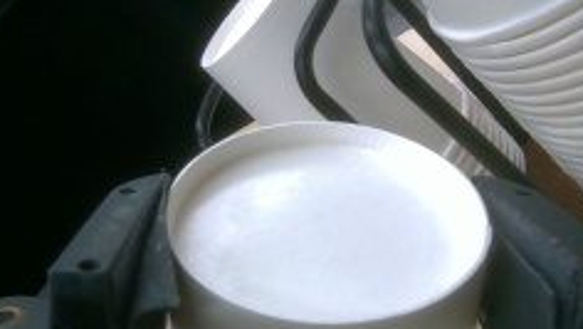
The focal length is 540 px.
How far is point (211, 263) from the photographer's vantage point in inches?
3.10

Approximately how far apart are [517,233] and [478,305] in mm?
13

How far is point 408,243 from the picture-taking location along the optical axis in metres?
0.084

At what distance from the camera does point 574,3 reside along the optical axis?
0.120 meters

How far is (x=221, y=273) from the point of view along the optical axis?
7.7 cm

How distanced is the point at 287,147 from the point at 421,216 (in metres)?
0.031

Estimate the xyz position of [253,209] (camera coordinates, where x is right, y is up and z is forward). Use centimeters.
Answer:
(-0.6, -0.7, 9.0)

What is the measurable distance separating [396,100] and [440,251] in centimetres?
12.7

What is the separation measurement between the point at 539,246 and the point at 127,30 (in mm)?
1399

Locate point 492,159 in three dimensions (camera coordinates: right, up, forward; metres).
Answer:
(0.060, 0.001, 0.163)

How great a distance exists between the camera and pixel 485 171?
0.222 metres

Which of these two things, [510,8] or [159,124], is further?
[159,124]

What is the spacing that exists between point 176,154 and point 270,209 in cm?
136.5

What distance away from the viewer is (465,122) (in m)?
0.157

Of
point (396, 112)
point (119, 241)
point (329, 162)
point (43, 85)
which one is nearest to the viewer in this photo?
point (119, 241)

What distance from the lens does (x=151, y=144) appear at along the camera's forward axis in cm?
140.1

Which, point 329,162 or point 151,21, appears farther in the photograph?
point 151,21

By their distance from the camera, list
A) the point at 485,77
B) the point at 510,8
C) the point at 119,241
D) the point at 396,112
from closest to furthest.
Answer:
the point at 119,241 → the point at 510,8 → the point at 485,77 → the point at 396,112

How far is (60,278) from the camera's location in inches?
2.52

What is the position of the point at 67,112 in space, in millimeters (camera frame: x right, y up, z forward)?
(-559, 129, 1321)

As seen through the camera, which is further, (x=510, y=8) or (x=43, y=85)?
(x=43, y=85)

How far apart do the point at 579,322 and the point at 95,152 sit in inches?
54.70

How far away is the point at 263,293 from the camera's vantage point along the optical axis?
74 millimetres
